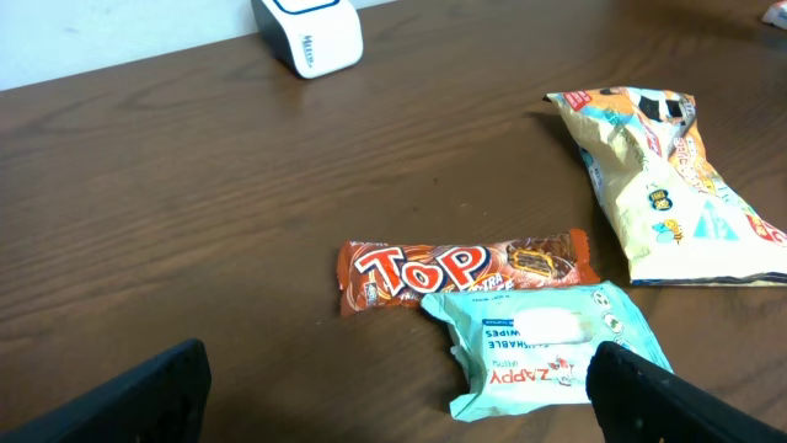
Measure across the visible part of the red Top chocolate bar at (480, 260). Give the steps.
Real span ≈ 17.1 cm
Endpoints: (338, 279), (588, 247)
Span in the image = √((588 - 338)² + (279 - 247)²) = 252 px
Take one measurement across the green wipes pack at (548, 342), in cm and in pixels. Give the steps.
Real span ≈ 10.8 cm
Endpoints: (455, 356), (648, 328)
Span in the image = √((648 - 455)² + (356 - 328)²) = 195 px
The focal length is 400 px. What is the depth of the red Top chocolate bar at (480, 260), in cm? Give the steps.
Distance from the camera = focal length × real span / span in the image = 400 × 17.1 / 252 = 27.1 cm
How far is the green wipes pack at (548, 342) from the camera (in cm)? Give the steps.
Distance from the camera = focal length × real span / span in the image = 400 × 10.8 / 195 = 22.2 cm
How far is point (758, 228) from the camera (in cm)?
24.9
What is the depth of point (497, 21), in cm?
56.8
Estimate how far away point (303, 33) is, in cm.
41.0
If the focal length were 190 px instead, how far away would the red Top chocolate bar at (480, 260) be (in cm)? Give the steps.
Distance from the camera = focal length × real span / span in the image = 190 × 17.1 / 252 = 12.9 cm
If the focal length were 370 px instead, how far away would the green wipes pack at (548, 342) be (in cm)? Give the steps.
Distance from the camera = focal length × real span / span in the image = 370 × 10.8 / 195 = 20.5 cm
